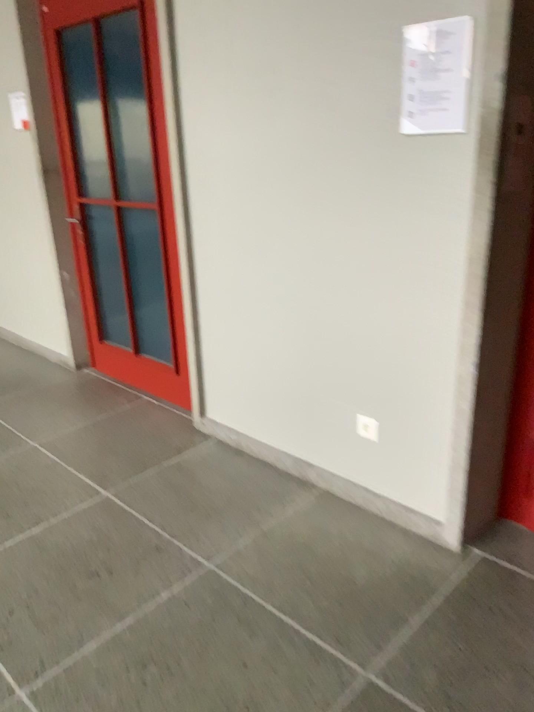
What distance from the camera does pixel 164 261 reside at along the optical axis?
293 cm

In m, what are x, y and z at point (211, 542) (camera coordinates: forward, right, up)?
(2.21, -0.20, -0.73)

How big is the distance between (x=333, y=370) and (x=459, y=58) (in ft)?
3.82

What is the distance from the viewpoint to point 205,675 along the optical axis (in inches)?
65.2

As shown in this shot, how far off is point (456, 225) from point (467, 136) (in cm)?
26

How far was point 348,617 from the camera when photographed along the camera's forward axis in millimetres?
1837

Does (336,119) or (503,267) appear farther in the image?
(336,119)

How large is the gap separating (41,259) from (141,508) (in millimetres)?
2229

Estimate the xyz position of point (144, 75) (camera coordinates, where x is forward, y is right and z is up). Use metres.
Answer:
(2.72, -0.56, 1.26)

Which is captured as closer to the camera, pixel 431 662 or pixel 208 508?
pixel 431 662

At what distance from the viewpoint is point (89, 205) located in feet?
11.3

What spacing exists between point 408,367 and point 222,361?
3.40 ft

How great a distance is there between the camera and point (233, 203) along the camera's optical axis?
2494 millimetres

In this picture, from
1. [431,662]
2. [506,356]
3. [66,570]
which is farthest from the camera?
[66,570]

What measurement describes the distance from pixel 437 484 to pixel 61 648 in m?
1.34

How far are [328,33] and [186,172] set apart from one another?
0.93 meters

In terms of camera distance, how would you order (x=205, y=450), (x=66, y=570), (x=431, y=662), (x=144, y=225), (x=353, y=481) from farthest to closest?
(x=144, y=225), (x=205, y=450), (x=353, y=481), (x=66, y=570), (x=431, y=662)

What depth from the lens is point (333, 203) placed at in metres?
2.13

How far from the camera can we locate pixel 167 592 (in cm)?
197

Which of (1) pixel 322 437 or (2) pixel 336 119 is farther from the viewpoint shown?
(1) pixel 322 437

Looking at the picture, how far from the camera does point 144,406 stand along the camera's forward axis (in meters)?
3.34

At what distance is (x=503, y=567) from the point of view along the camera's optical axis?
202cm

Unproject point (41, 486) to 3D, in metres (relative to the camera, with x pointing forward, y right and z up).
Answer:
(2.60, -0.99, -0.61)
